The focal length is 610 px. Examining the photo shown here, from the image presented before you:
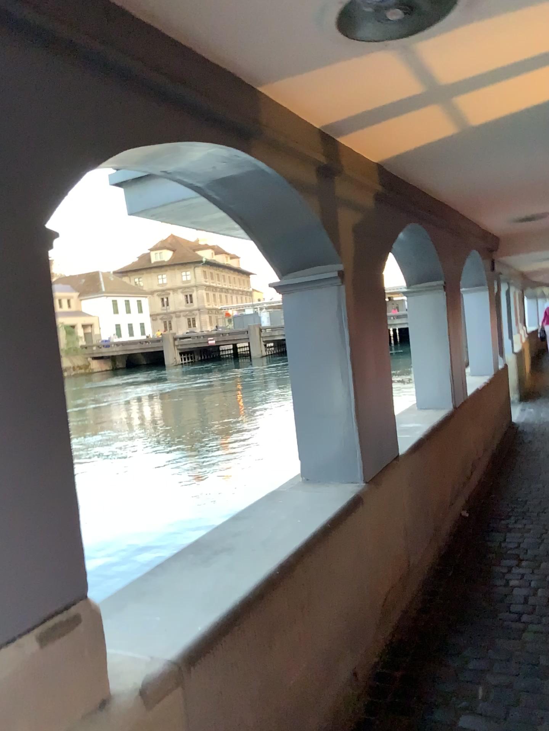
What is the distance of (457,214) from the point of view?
448 centimetres

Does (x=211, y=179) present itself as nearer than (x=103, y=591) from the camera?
No

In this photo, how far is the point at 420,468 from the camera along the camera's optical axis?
3.44 metres

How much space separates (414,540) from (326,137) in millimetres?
2085

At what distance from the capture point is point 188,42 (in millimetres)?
1614

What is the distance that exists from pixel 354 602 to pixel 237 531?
607mm

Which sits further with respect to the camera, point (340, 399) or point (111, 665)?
point (340, 399)

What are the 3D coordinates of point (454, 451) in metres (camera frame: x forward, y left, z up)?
(4.30, -1.28, -0.66)

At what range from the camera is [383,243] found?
3.12m

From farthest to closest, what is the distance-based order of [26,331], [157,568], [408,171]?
[408,171], [157,568], [26,331]

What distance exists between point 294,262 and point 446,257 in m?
2.02

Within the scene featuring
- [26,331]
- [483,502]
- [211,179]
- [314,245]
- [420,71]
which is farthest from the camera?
[483,502]

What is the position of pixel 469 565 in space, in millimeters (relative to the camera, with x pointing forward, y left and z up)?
(3365, -1081, -1150)

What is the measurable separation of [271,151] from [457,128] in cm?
95

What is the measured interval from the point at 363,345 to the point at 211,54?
1.46 meters

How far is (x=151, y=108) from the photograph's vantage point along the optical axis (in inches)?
60.2

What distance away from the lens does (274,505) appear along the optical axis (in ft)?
7.88

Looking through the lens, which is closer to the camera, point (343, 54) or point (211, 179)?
point (343, 54)

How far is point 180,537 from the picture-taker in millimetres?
2131

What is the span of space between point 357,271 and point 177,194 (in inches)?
44.0

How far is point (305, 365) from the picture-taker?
2.74m

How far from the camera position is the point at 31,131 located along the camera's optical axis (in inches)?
47.0

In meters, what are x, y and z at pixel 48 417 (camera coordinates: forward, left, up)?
(1.18, 0.43, -0.12)
